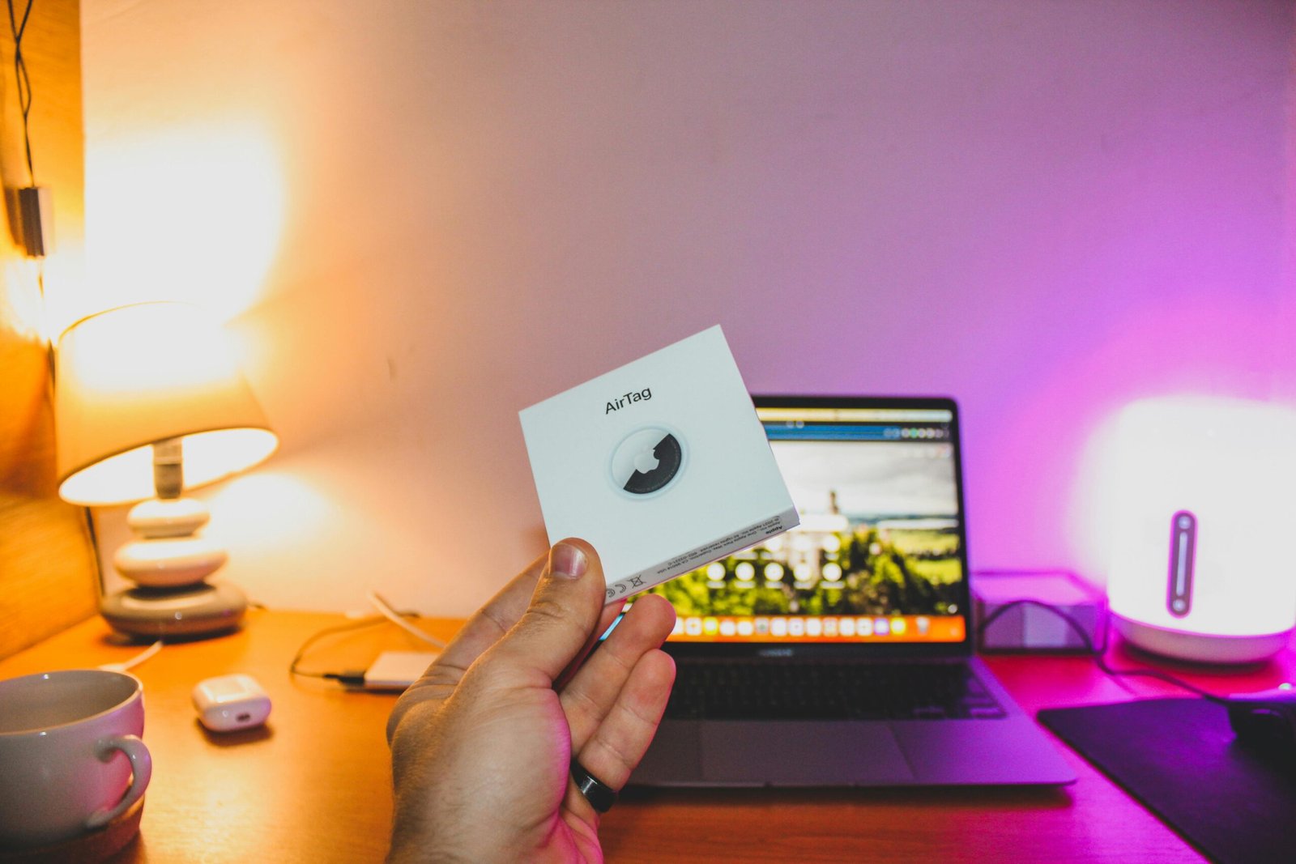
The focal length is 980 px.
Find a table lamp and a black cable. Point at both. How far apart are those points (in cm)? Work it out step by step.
Table lamp: pixel (153, 453), depth ≈ 76.4 cm
Black cable: pixel (1099, 649), depth ≈ 73.0 cm
Difference across the image ≈ 73.5 cm
Depth difference = 76.4 - 73.0 = 3.4 cm
Distance = √(difference across the image² + depth difference²) = √(73.5² + 3.4²) = 73.6 cm
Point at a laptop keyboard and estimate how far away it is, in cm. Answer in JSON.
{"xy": [829, 692], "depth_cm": 64.1}
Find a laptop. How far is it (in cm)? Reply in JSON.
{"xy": [844, 626], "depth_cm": 69.8}
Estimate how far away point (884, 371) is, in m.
0.778
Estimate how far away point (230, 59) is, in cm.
78.9
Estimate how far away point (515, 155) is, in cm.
77.4
